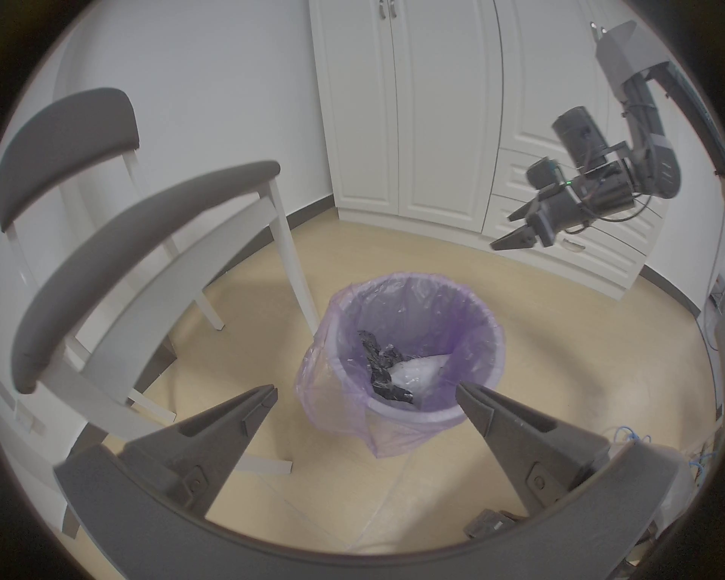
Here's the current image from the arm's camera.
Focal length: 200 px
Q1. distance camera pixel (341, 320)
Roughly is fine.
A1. 26 cm.

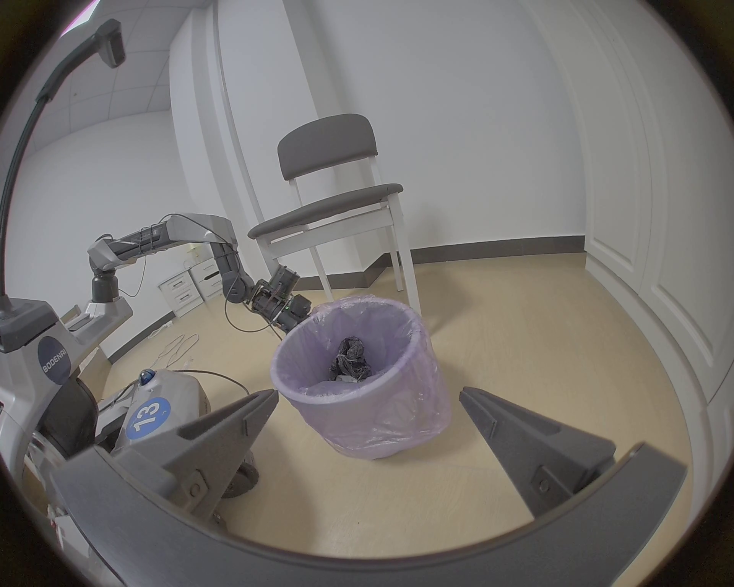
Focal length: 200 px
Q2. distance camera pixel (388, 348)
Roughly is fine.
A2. 34 cm.

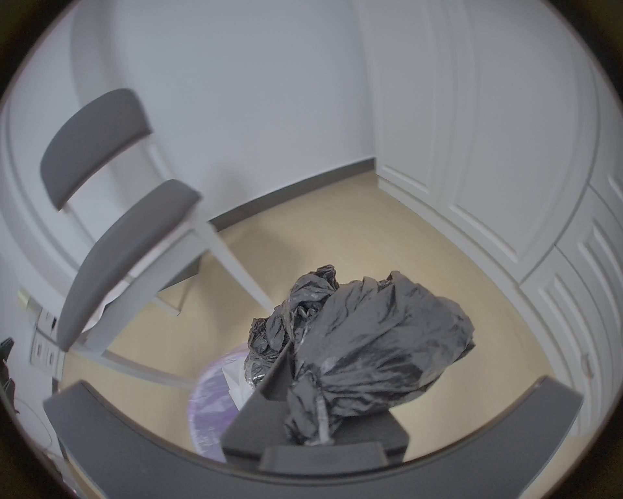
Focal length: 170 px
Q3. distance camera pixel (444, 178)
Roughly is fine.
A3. 46 cm.

